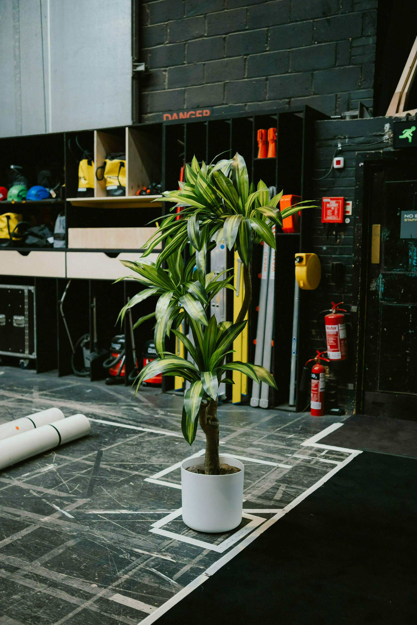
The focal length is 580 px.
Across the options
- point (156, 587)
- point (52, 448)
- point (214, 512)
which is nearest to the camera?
point (156, 587)

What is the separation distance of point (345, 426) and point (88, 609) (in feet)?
8.34

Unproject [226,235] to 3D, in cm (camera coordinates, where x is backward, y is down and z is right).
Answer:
(-222, -30, 7)

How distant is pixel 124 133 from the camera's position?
5.33 meters

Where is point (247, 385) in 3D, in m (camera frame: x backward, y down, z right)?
(-4.73, 0.60, 0.32)

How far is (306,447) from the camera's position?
12.0 ft

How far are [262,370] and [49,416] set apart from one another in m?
1.95

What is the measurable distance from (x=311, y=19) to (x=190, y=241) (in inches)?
126

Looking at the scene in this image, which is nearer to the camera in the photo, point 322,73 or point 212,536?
point 212,536

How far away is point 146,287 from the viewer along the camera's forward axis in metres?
5.83

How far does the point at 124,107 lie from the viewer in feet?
18.4

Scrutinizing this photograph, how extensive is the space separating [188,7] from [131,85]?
34.3 inches

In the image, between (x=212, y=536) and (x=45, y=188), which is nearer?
(x=212, y=536)

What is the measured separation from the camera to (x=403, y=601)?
6.59 feet

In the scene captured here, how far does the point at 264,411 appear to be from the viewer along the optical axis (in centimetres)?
452

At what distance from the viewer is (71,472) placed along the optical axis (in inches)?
127

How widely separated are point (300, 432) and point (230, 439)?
506 mm

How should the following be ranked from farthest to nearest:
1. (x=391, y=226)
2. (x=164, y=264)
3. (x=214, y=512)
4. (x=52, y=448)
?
(x=164, y=264)
(x=391, y=226)
(x=52, y=448)
(x=214, y=512)

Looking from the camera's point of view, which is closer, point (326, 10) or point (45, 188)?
point (326, 10)

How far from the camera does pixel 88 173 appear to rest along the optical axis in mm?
5293

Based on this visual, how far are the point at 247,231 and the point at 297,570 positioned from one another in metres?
1.33

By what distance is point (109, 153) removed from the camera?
532cm

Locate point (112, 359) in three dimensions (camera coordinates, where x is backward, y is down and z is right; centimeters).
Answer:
(-547, 44, -91)
